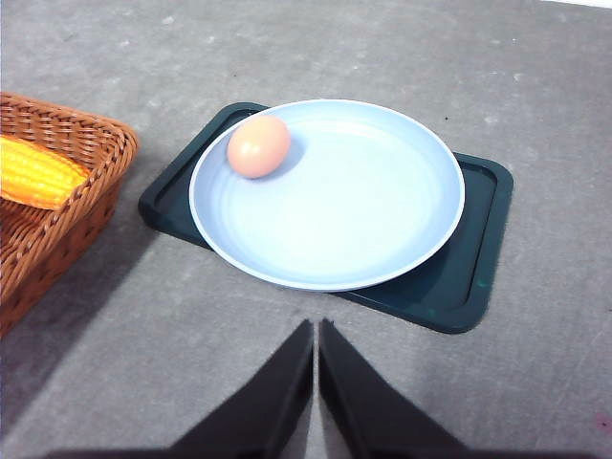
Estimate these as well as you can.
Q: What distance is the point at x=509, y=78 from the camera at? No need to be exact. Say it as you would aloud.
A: four hundred fifty-three millimetres
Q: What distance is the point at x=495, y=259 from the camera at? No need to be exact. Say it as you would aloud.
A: two hundred ninety-nine millimetres
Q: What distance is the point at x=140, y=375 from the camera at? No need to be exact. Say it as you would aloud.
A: two hundred sixty millimetres
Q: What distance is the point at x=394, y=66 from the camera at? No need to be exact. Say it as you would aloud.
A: four hundred seventy-four millimetres
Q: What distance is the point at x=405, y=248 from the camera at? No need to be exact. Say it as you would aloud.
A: two hundred ninety-nine millimetres
